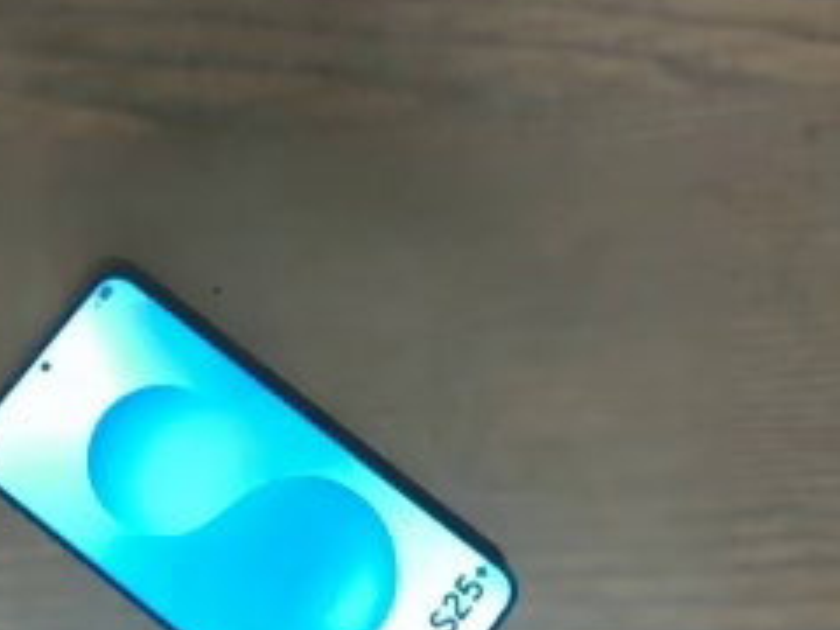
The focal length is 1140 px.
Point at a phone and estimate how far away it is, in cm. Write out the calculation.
Position in the image: (218, 498)
Opposite edges: (162, 625), (327, 416)
Size in the image = √((327 − 162)² + (625 − 416)²) = 266 px
Real size ≈ 7.7 cm
Depth = focal length × real size / size in the image = 1140 × 7.7 / 266 = 33.0 cm
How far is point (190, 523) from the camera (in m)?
0.33
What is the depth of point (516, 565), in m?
0.34
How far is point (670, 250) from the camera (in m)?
0.36
